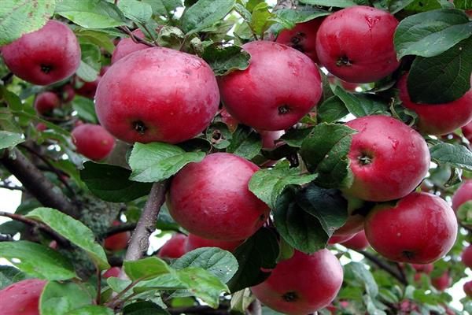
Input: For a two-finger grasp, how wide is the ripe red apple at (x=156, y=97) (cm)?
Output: Approximately 8.3cm.
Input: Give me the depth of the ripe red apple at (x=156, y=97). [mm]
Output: Approximately 670mm.
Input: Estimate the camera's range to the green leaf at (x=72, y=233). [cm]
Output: Approximately 60.5cm.
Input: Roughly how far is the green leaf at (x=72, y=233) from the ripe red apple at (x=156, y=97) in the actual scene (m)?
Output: Approximately 0.118m.
